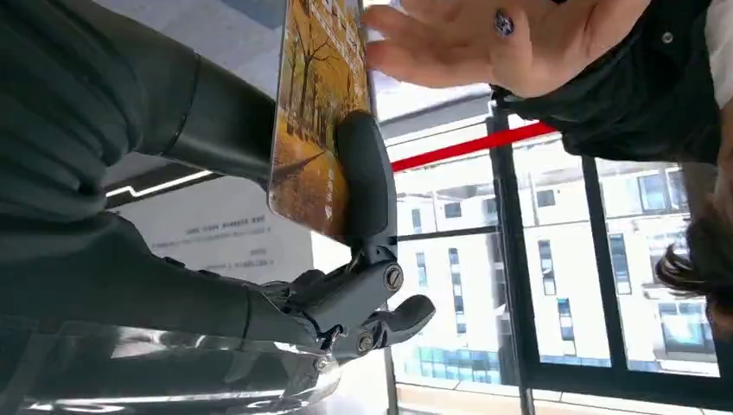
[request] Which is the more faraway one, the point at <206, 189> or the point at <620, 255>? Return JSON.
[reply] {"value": "point at <206, 189>"}
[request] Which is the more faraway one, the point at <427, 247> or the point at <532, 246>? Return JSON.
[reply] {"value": "point at <427, 247>"}
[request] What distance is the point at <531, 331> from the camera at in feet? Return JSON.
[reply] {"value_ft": 10.6}
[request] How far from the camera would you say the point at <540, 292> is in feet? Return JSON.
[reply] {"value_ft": 10.9}
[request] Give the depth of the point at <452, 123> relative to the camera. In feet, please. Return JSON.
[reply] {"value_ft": 12.1}
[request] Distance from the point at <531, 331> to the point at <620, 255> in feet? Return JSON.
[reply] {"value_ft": 3.2}
